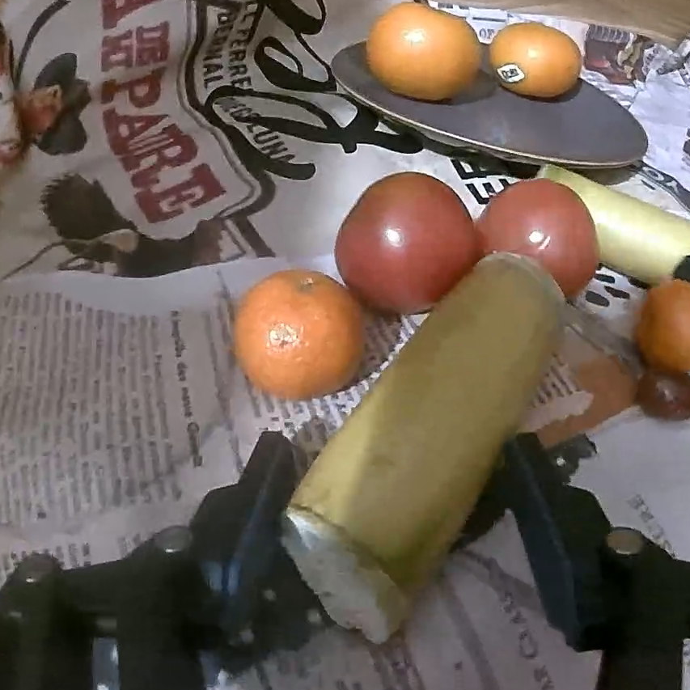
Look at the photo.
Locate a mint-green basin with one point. This photo doesn't show any mint-green basin.
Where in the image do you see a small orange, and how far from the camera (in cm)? (296, 335), 12.5cm
